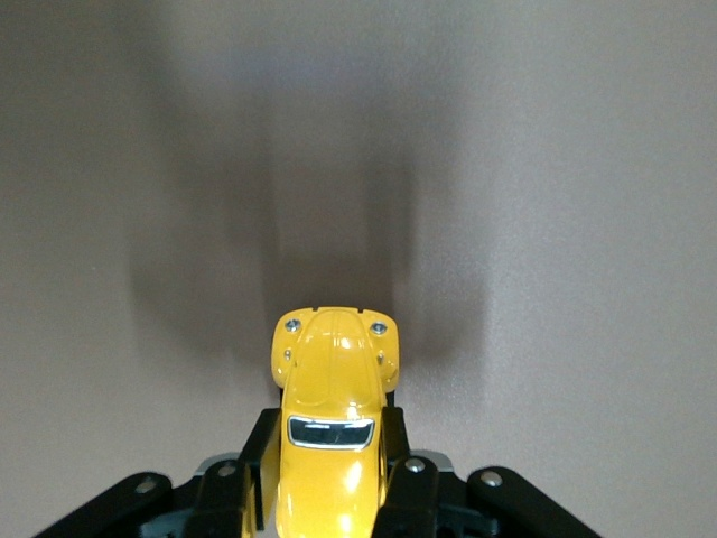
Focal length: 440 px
Say the depth of the car located at [333, 416]. 5.4 inches
depth from camera for pixel [29, 64] 6.4 inches
How far back from the lens is pixel [373, 42]? 6.0 inches
Between the car located at [333, 416] and pixel [29, 64], how far is it? 6.8 inches
Tell me which of pixel [72, 207] and pixel [268, 425] is more distant from the lens. Pixel [72, 207]
quick q: pixel [103, 119] under 20 inches from the cam? Yes
What's the distance to pixel [145, 388] from the camera position? 7.2 inches
